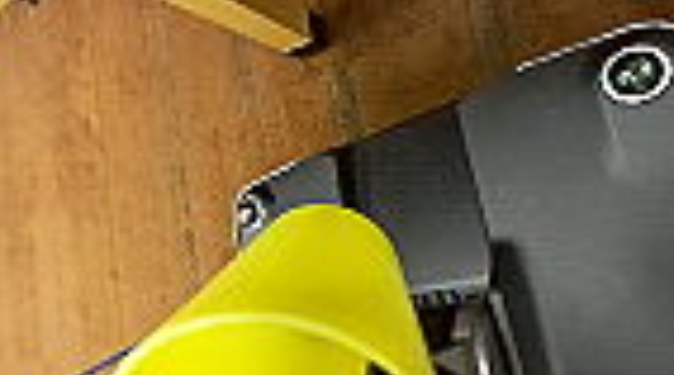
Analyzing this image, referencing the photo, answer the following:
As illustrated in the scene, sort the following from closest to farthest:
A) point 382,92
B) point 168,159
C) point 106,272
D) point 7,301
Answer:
point 382,92
point 168,159
point 106,272
point 7,301

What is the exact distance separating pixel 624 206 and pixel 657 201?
1.03 inches

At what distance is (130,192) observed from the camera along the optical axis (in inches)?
57.59

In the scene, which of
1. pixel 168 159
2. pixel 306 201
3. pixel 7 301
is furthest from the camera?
pixel 7 301

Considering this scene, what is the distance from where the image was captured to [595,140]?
0.42m

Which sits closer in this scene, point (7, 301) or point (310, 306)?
point (310, 306)

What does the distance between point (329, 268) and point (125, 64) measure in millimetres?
1610

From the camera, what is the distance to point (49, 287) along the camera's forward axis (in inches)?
72.08

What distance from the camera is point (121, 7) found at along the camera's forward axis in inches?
59.59

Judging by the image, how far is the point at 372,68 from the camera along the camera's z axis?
88.8 centimetres

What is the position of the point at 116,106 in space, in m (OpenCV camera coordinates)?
(-0.776, -0.285, 1.526)

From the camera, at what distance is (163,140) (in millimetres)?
1350

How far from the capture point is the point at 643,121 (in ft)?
1.30

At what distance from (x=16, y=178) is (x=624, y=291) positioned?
2460 millimetres

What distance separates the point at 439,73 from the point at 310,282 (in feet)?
2.49

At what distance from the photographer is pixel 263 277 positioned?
0.12 m

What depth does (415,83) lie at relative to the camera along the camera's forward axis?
833mm

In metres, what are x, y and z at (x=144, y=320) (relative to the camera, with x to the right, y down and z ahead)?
(-0.620, 0.431, 1.404)

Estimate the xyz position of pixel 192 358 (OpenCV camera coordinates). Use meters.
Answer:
(-0.043, 0.051, 0.128)

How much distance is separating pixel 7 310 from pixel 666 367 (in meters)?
2.59

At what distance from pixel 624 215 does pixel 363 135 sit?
560 millimetres

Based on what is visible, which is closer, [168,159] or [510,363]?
[510,363]

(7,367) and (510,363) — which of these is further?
(7,367)
